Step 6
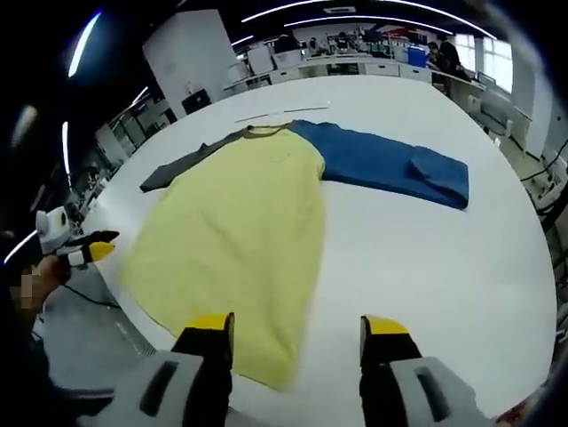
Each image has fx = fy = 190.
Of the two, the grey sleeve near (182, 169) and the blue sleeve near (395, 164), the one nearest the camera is the blue sleeve.
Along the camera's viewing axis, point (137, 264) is 23.7 centimeters out.
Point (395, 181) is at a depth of 20.4 centimeters.
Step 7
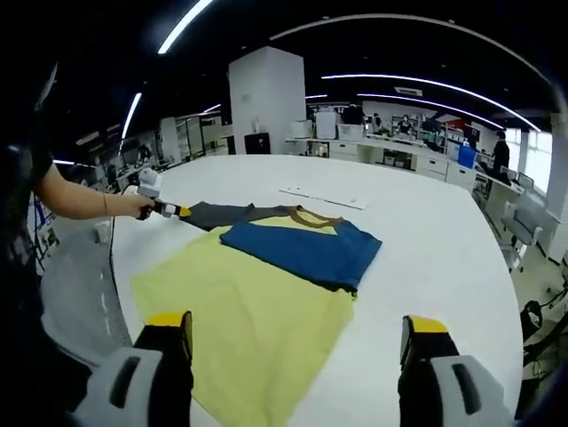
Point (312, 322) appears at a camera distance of 21.7 centimeters.
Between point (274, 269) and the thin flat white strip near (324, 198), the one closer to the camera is point (274, 269).
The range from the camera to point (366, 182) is 67.8 centimeters.
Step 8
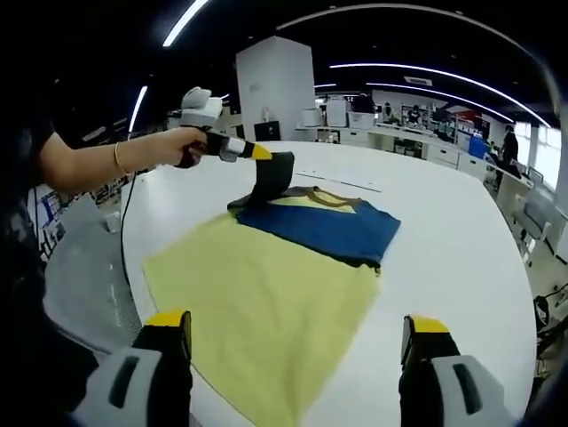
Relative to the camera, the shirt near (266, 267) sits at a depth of 27.0 centimeters.
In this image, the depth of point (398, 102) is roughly 446.7 centimeters.
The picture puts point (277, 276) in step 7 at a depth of 29.1 centimeters.
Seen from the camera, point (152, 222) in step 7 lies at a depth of 49.9 centimeters.
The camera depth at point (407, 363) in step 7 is 6.1 centimeters.
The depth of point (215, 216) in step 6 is 24.0 centimeters.
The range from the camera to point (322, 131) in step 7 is 224.6 centimeters.
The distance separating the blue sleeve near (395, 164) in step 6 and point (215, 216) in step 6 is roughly 25.9 centimeters.
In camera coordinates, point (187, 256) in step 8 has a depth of 30.0 centimeters.
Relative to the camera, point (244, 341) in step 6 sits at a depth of 13.9 centimeters.
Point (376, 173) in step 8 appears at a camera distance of 57.9 centimeters.
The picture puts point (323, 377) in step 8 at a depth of 13.7 centimeters.
